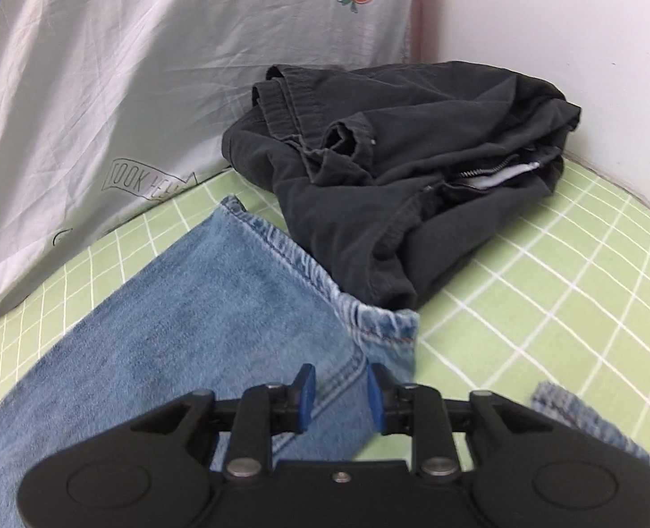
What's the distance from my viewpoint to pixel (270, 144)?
24.5 centimetres

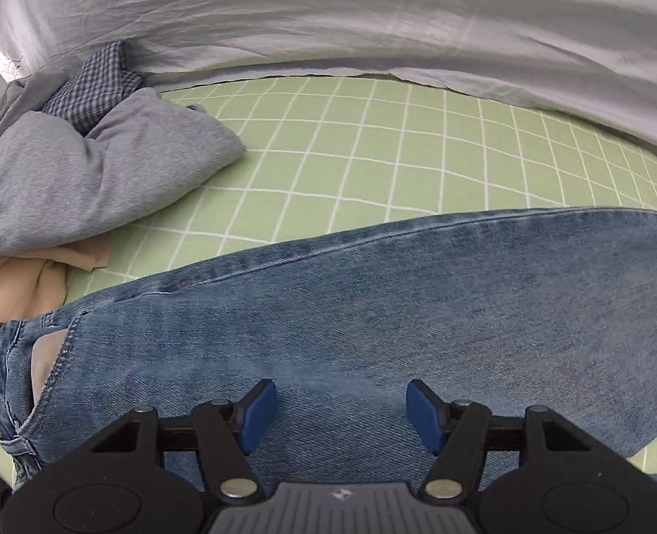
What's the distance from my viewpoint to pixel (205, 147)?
26.6 centimetres

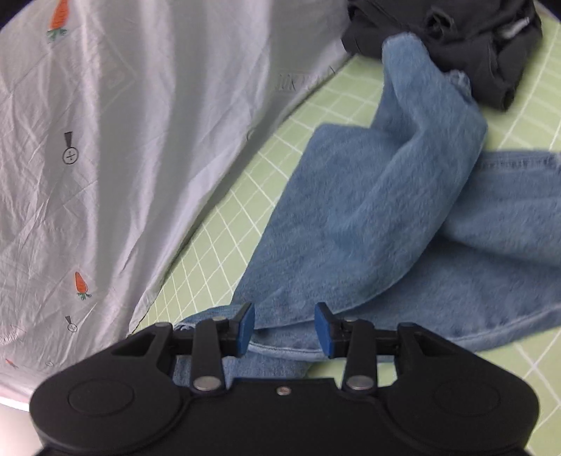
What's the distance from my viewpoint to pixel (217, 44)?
27.7 centimetres

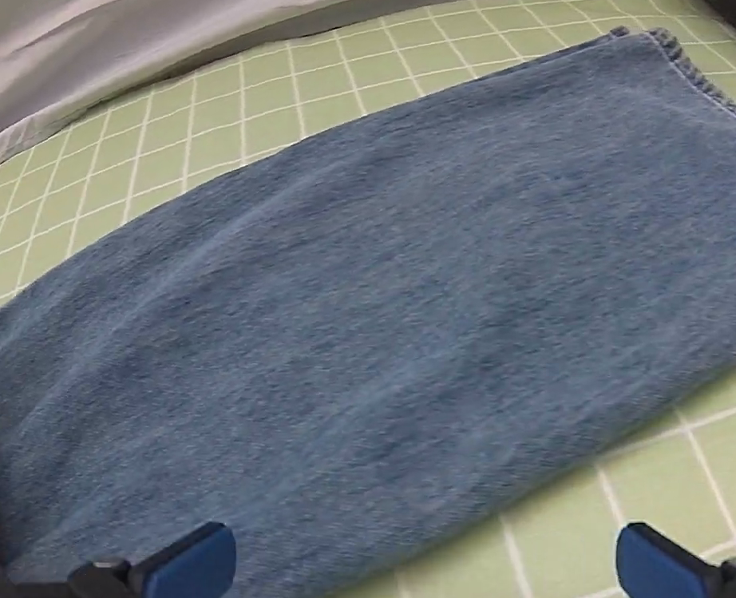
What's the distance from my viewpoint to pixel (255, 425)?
21.7 centimetres

